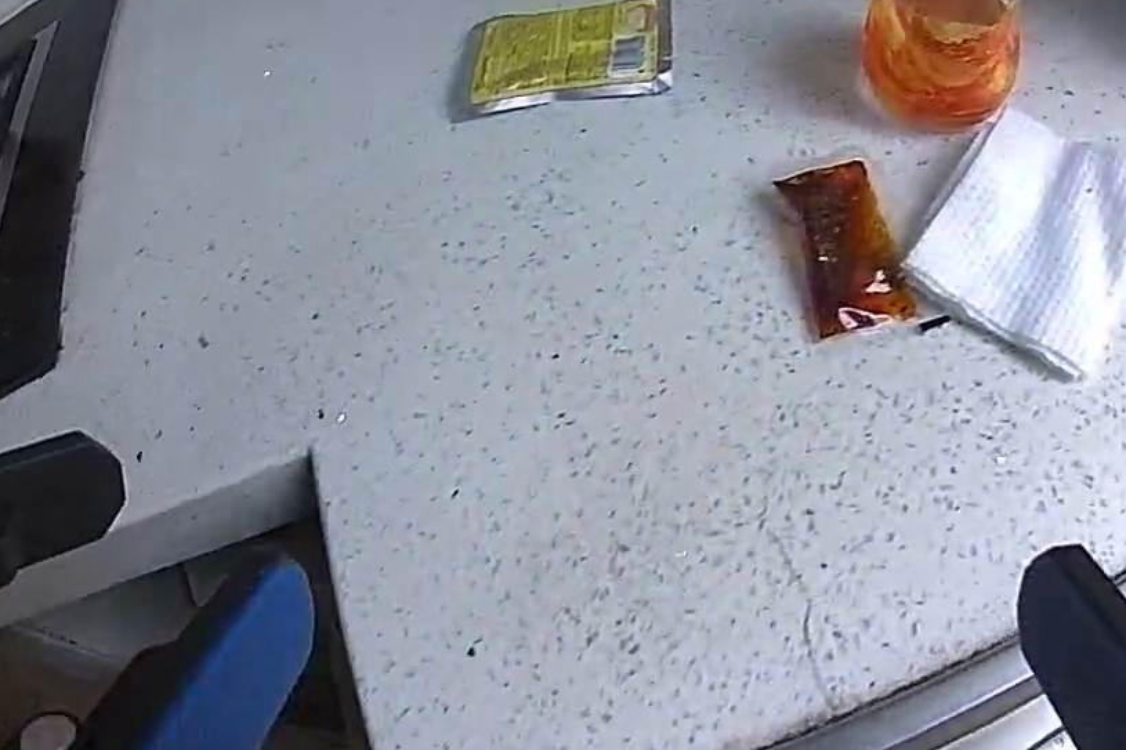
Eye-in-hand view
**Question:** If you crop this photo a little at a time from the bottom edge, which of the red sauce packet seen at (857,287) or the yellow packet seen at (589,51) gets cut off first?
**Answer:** the red sauce packet

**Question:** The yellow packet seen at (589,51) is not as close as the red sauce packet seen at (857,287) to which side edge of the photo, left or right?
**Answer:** right

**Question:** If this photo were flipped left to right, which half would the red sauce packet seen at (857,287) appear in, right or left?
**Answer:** left

